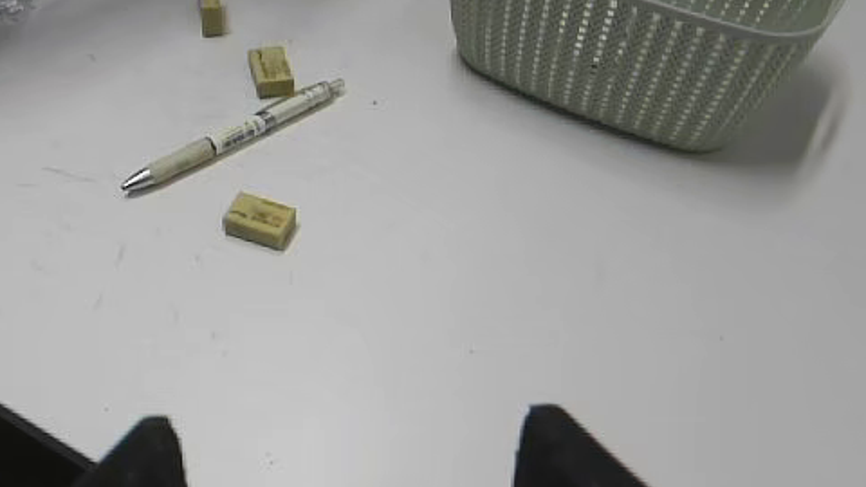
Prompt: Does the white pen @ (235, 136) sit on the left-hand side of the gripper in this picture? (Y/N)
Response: Y.

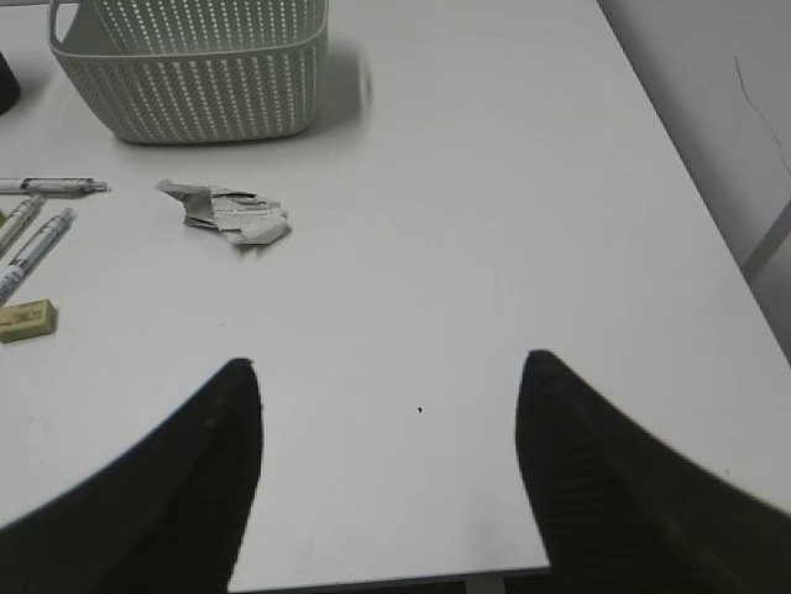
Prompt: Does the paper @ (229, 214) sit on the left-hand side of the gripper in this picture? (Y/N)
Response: Y.

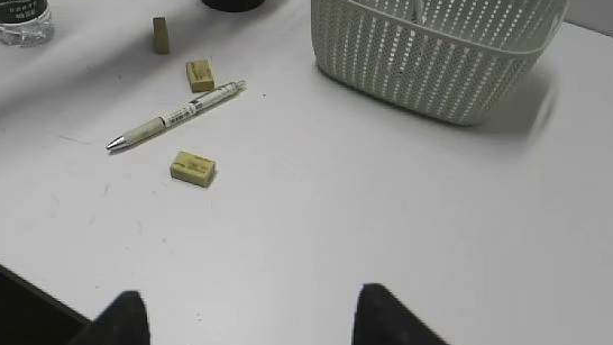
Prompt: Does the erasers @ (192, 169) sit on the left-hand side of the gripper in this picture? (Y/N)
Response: Y.

